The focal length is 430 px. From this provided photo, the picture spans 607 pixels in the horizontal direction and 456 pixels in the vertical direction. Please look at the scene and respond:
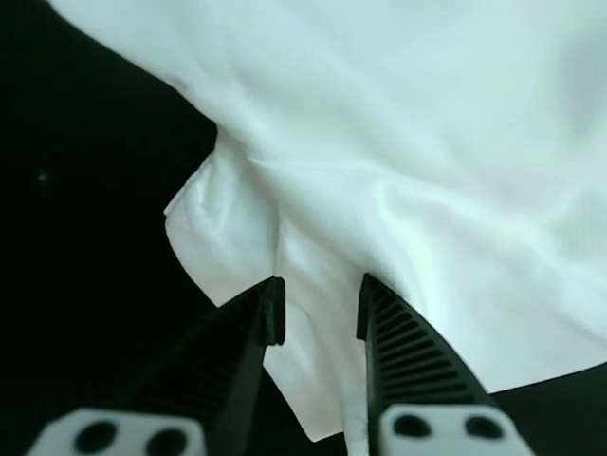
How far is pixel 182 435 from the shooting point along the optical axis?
2.88 inches

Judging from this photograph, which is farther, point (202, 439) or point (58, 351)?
point (58, 351)

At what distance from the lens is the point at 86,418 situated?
0.249 ft

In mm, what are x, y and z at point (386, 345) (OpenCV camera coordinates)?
(20, 28, 98)

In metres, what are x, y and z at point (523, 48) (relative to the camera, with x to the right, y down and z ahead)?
(0.061, -0.047, 0.118)

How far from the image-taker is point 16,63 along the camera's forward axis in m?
0.12

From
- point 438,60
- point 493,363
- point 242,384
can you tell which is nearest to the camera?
point 242,384

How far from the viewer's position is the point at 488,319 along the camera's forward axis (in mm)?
145

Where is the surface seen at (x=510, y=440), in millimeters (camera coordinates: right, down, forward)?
(36, 37, 73)

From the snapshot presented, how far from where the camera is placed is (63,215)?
0.14 meters

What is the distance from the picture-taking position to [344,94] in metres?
0.12

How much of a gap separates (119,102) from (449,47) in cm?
9.3

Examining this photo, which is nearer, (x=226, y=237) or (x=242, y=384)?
(x=242, y=384)

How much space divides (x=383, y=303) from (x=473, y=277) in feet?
0.14

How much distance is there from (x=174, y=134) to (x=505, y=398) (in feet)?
0.50

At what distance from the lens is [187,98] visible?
0.405 ft

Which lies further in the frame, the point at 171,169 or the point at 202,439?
the point at 171,169

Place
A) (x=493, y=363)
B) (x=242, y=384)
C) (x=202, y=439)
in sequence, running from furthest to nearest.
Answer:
(x=493, y=363), (x=242, y=384), (x=202, y=439)

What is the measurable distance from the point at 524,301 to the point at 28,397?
7.38 inches

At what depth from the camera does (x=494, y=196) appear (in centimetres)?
13.0

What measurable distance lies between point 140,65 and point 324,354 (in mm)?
109

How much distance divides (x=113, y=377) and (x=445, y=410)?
0.13 m

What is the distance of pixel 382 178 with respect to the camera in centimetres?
12.8
